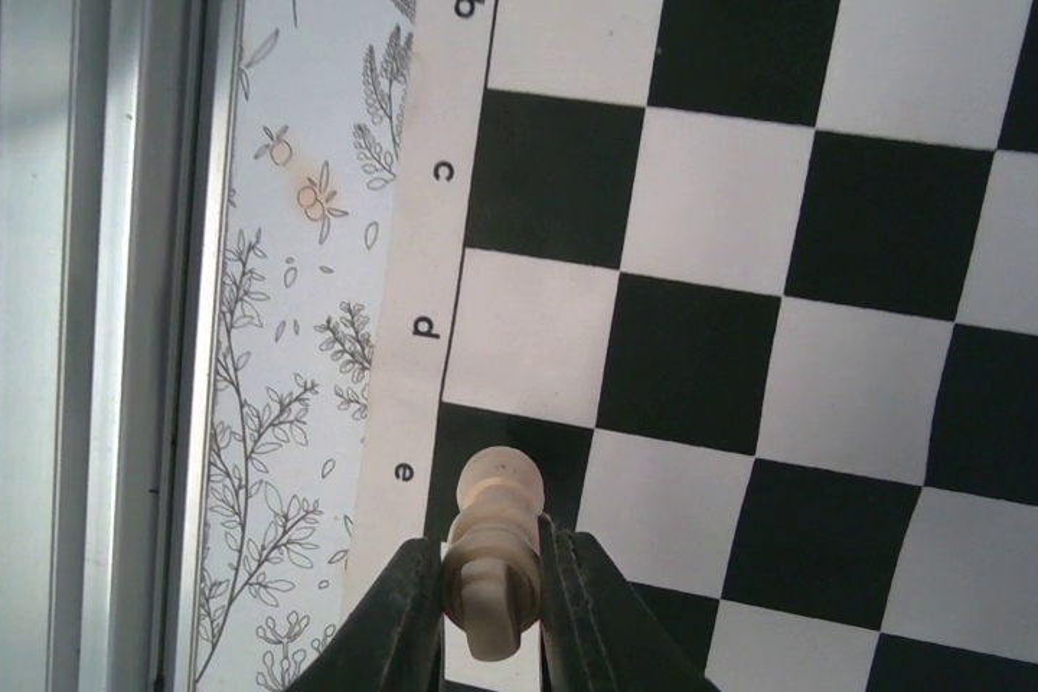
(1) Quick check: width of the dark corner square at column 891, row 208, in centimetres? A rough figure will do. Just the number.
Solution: 4
